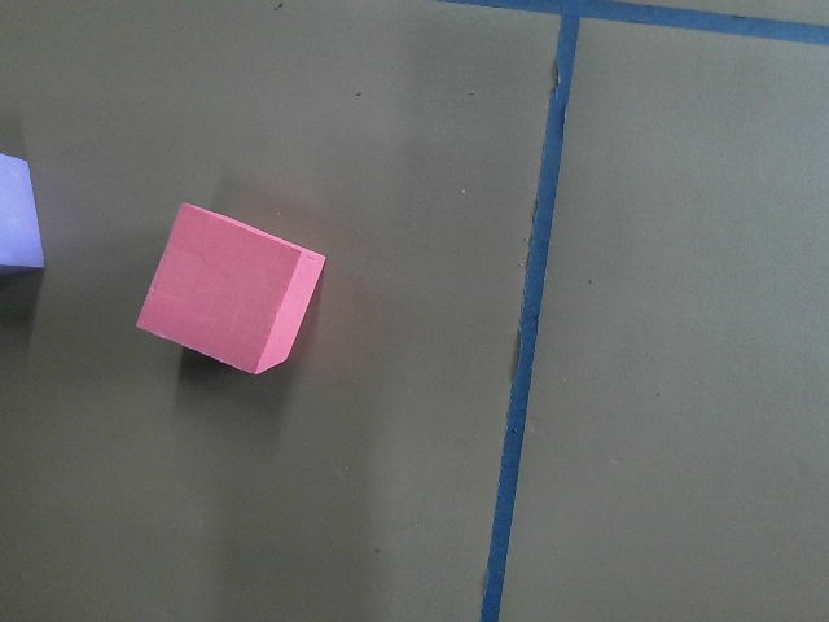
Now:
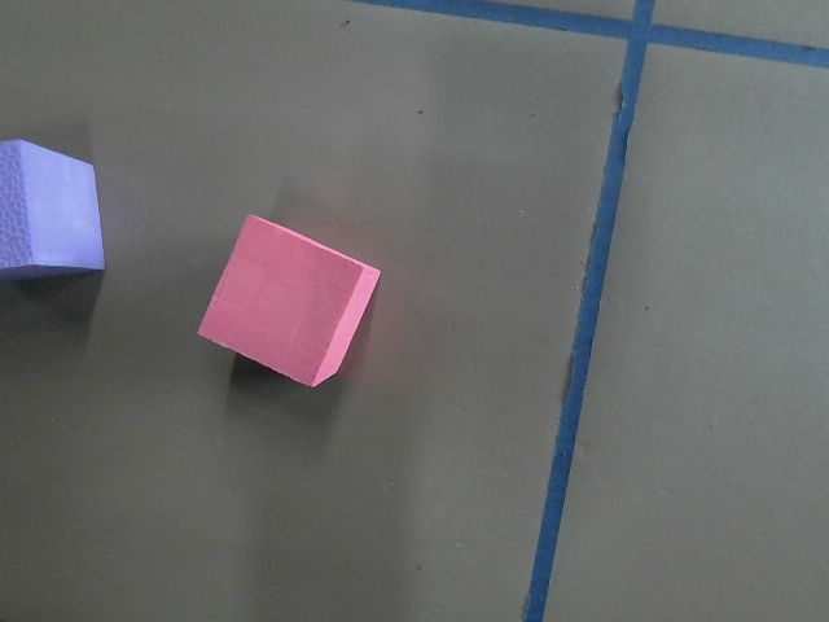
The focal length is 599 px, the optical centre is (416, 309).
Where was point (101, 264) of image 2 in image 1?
[40, 262]
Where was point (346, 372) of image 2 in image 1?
[296, 360]
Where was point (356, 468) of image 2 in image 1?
[311, 455]
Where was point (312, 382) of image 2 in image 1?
[255, 370]
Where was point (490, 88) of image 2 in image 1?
[426, 68]
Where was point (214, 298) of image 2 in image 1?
[151, 290]
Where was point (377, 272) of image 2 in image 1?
[321, 258]
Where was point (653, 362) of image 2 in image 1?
[599, 334]
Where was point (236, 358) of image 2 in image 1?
[182, 350]
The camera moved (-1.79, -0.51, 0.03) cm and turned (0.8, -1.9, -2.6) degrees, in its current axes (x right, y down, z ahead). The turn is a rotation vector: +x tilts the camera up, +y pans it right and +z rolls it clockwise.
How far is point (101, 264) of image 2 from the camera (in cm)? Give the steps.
In image 1: (40, 262)
Lens distortion: small
Corrected for the turn = (40, 262) rotated by (-0.8, 1.9, 2.6) degrees = (70, 255)
Parallax in x = 70 - 101 = -31 px
Pixels from centre = 70 - 416 = -346 px
Depth = (focal length * move right - pixels from centre * move ahead) / parallax = (599 * (-1.79) - (-346) * 0.03) / (-31) = (-1072.21 - (-10.38)) / (-31) = -1061.83 / (-31) = 34.3 cm
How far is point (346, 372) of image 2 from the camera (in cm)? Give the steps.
In image 1: (296, 360)
Lens distortion: small
Corrected for the turn = (296, 360) rotated by (-0.8, 1.9, 2.6) degrees = (314, 363)
Parallax in x = 314 - 346 = -32 px
Pixels from centre = 314 - 416 = -102 px
Depth = (focal length * move right - pixels from centre * move ahead) / parallax = (599 * (-1.79) - (-102) * 0.03) / (-32) = (-1072.21 - (-3.06)) / (-32) = -1069.15 / (-32) = 33.4 cm
